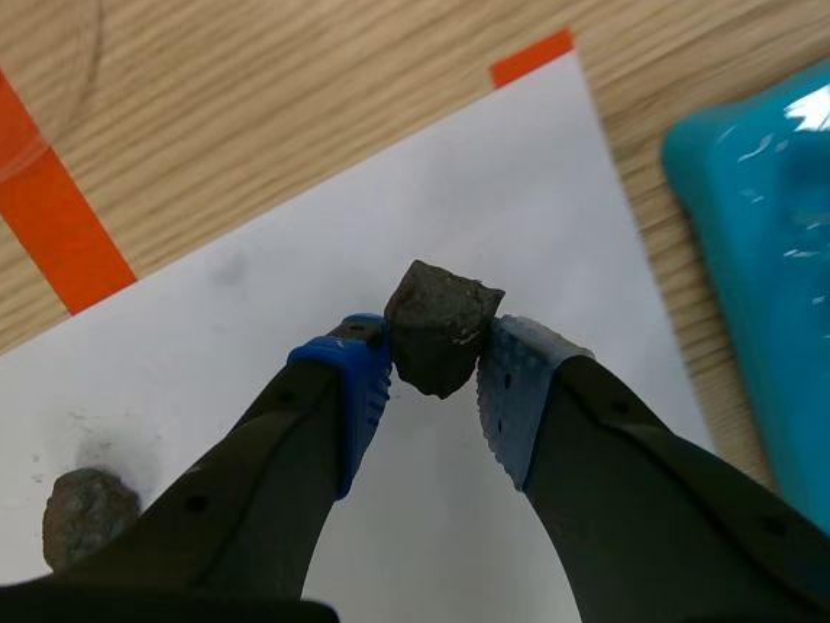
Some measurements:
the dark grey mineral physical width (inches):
1.0
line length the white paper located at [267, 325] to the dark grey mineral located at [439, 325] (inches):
1.7
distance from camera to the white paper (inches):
5.6
